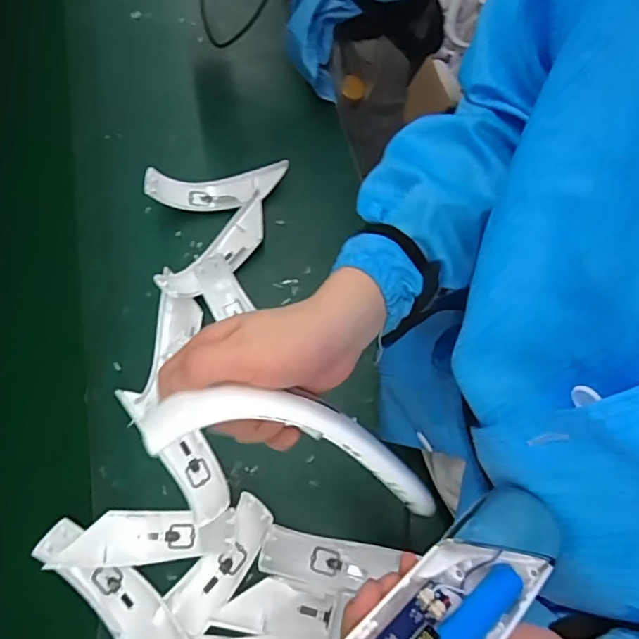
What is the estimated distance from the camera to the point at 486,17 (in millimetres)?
342

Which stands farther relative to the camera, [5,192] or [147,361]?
[5,192]

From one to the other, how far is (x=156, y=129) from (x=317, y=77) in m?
0.252

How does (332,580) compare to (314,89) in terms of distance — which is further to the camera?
(314,89)

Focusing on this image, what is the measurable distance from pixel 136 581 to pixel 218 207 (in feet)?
1.503

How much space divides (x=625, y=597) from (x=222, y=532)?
0.376 metres

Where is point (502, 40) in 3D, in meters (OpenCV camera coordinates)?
(0.119, -0.182, 0.347)

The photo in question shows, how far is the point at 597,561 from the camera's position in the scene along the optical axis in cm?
29.5

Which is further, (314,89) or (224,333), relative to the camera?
(314,89)

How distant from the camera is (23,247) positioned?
0.778m

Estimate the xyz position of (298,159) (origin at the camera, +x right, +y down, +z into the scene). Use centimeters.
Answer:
(-2.9, -22.6, 75.2)

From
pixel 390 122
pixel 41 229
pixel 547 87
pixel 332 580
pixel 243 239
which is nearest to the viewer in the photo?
pixel 547 87

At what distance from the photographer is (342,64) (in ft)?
2.701

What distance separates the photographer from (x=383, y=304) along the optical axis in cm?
31.8

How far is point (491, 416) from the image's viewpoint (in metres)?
0.325

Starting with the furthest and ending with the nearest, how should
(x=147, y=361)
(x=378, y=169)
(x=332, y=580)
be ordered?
1. (x=147, y=361)
2. (x=332, y=580)
3. (x=378, y=169)

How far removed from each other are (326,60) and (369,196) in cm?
54.1

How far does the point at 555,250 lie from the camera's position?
0.266m

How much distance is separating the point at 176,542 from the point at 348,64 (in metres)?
0.709

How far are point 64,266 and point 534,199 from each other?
725mm

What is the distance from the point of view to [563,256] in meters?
0.265

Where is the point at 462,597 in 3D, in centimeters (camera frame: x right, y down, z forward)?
(7.6, 14.7, 28.1)

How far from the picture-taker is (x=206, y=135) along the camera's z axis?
78.5 centimetres
